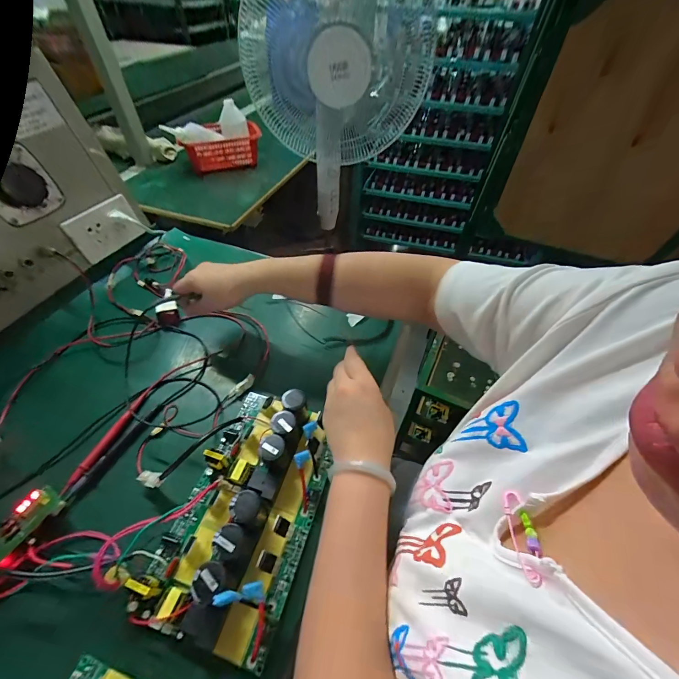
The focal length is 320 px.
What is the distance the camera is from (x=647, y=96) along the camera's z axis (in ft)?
1.890

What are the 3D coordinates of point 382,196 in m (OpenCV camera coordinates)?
(0.174, -0.578, 1.277)

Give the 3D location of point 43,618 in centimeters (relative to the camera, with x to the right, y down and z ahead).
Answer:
(-27.3, 25.8, 29.2)

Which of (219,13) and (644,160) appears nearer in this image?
(644,160)

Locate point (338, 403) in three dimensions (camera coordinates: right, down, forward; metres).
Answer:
(-0.001, 0.068, 0.334)

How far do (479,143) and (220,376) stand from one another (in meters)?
1.208

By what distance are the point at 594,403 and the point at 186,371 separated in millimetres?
463

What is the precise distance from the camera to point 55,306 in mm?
513

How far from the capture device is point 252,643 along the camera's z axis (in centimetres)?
28.3

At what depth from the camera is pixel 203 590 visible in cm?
26.8

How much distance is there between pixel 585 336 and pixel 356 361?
0.699ft

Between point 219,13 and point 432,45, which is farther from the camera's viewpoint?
point 219,13

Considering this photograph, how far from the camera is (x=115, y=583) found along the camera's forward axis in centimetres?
27.5

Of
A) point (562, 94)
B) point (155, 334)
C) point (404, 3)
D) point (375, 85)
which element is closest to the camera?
point (155, 334)

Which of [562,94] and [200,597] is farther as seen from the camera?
[562,94]

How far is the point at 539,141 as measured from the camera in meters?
0.713

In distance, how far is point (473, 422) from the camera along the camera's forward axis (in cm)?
29.0

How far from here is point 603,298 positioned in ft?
0.785

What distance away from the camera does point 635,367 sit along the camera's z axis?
0.214 metres

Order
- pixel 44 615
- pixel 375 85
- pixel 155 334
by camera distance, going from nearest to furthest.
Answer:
pixel 44 615 < pixel 155 334 < pixel 375 85

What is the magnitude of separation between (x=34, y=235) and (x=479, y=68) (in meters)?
1.228

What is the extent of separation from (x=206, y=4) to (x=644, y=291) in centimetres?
260.1

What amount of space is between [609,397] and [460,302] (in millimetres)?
155
